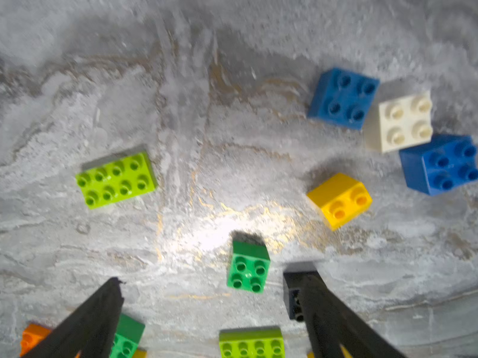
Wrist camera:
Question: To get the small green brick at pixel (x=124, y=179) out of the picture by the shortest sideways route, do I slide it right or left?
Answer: left

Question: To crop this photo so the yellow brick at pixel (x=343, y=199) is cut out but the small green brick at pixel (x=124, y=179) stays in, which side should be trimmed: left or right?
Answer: right

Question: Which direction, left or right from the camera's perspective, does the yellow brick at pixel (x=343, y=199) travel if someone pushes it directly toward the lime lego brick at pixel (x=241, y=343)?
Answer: left

